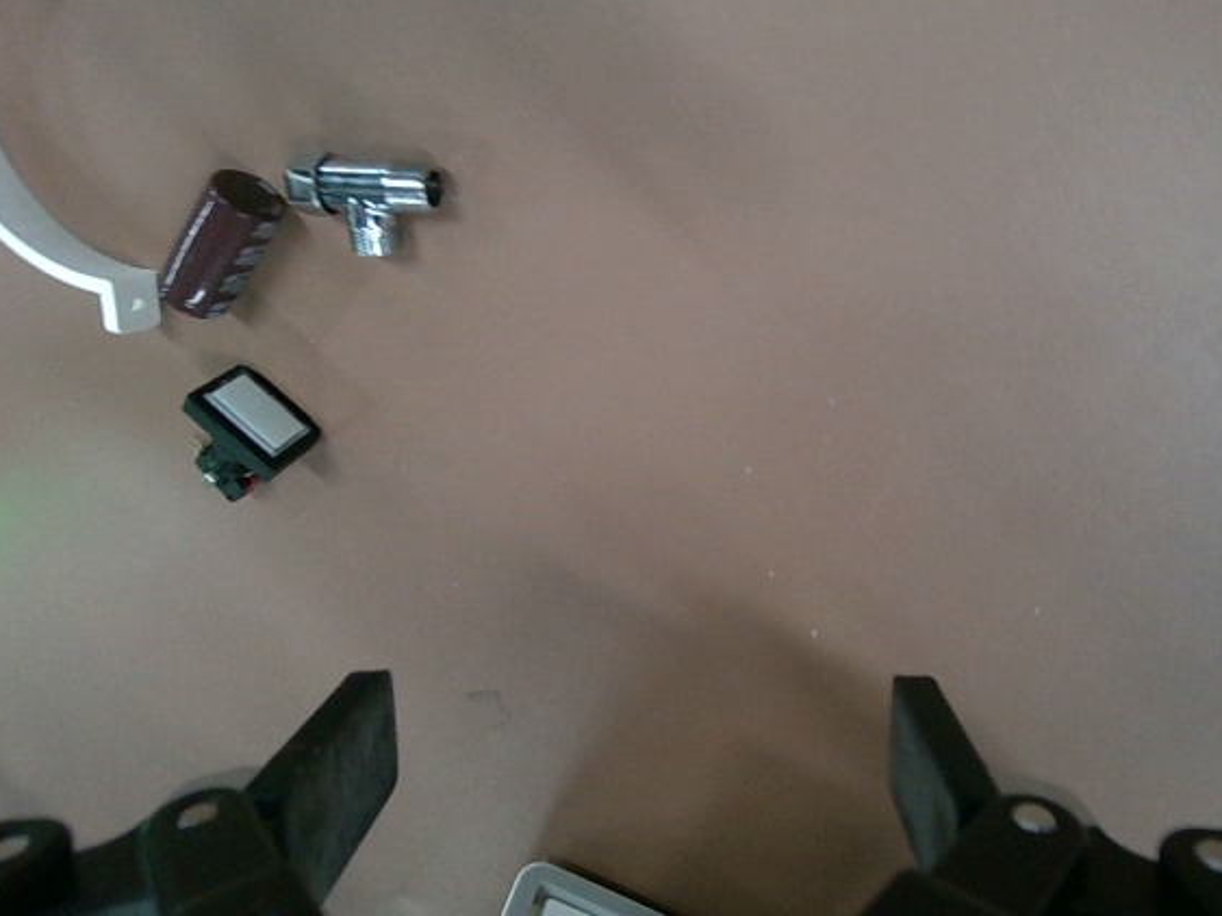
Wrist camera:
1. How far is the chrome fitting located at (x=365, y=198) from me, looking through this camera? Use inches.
around 12.8 inches
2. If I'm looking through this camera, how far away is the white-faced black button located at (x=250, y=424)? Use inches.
around 14.6 inches
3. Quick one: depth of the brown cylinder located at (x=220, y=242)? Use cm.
around 34.1 centimeters
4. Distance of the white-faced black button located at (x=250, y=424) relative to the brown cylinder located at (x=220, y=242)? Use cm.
around 8.1 centimeters
